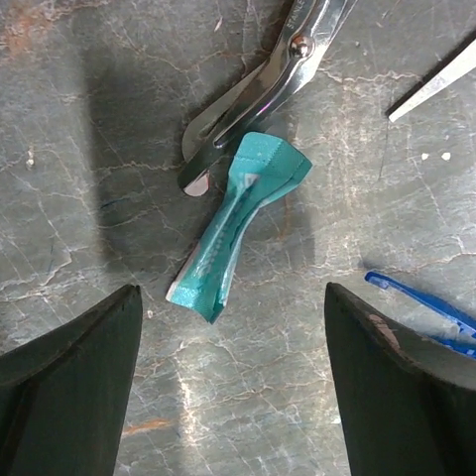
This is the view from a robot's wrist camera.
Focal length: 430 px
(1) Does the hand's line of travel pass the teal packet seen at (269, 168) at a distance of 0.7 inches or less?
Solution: nope
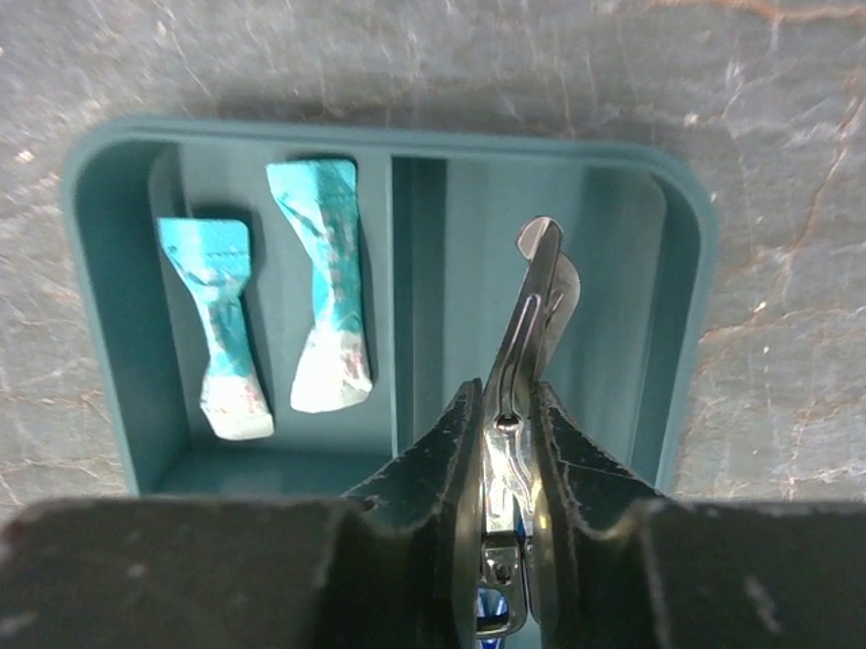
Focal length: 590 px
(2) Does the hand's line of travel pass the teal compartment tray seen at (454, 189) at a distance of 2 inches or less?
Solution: yep
